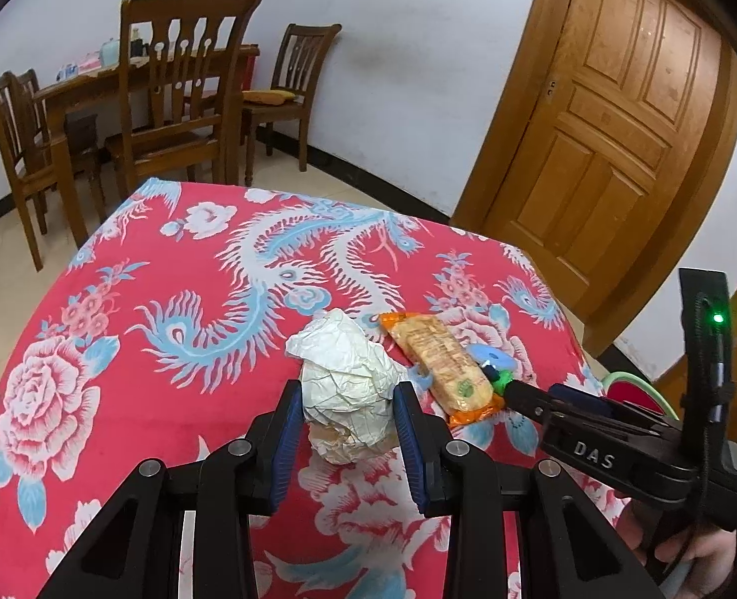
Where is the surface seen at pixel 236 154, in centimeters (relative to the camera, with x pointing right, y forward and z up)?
(-55.2, 112.2, 62.5)

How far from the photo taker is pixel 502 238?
1.505 meters

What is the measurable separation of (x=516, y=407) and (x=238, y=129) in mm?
1314

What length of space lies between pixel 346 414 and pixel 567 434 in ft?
0.332

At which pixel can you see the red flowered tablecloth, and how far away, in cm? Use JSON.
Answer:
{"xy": [159, 317], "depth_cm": 19.3}

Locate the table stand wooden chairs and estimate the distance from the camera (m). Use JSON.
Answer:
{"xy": [179, 98], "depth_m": 0.630}

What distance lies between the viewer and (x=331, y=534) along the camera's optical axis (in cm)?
12.9

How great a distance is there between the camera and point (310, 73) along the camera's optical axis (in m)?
1.276

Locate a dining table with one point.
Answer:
[99, 87]

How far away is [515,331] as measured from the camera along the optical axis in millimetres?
284

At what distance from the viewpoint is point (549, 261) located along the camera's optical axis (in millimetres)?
1370

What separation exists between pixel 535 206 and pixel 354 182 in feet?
3.210

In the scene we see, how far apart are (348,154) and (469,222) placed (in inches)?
30.06

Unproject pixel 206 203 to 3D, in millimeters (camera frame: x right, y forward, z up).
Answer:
(-186, 310, 114)

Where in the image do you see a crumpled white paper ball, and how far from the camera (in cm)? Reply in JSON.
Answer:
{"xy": [346, 392], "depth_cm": 10.7}

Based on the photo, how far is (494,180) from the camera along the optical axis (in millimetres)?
1267

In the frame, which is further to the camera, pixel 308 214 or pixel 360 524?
pixel 308 214

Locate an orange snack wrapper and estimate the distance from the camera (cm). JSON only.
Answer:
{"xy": [438, 361], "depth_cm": 20.6}

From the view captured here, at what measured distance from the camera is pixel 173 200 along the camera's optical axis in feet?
0.986

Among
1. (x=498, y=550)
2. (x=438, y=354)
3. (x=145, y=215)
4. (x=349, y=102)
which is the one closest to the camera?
(x=498, y=550)

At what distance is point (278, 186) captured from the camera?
4.953 feet

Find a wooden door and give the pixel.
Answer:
(618, 133)

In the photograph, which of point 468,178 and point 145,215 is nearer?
point 145,215
